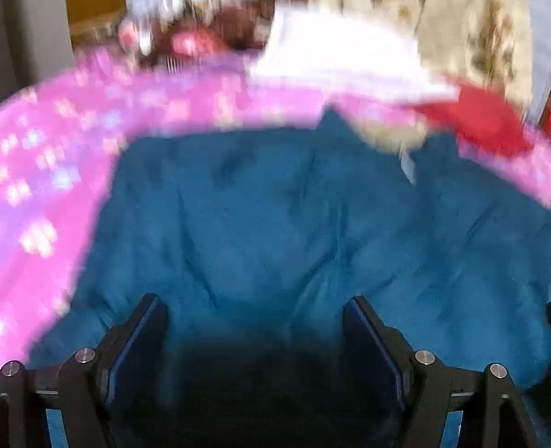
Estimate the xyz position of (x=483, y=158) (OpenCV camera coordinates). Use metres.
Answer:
(0.369, -0.115, 0.392)

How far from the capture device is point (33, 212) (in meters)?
0.21

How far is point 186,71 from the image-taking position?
58.6 cm

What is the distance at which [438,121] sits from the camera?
44.3 cm

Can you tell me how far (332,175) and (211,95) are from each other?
318 mm

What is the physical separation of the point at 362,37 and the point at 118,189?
642 millimetres

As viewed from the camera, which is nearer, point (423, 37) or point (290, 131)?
point (290, 131)

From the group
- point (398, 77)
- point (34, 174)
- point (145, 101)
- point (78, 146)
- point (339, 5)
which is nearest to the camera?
point (34, 174)

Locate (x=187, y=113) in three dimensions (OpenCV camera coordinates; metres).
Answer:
(-0.125, -0.160, 0.374)

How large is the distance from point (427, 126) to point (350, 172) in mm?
334

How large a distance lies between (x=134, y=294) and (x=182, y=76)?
1.741ft

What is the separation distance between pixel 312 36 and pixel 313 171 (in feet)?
1.68

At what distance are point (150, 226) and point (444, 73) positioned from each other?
940mm

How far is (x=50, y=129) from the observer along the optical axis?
1.105 ft

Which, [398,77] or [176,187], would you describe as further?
[398,77]

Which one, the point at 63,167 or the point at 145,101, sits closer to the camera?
the point at 63,167

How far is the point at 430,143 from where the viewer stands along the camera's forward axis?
0.29 metres

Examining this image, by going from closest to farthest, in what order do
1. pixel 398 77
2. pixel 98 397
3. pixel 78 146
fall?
pixel 98 397 < pixel 78 146 < pixel 398 77

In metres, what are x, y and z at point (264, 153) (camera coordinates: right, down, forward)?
(-0.009, -0.057, 0.224)

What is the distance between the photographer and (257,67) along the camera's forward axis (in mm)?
515

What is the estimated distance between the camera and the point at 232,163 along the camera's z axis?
0.21 m

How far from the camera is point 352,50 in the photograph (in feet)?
1.68

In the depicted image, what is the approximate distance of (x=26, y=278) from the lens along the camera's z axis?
0.537 feet
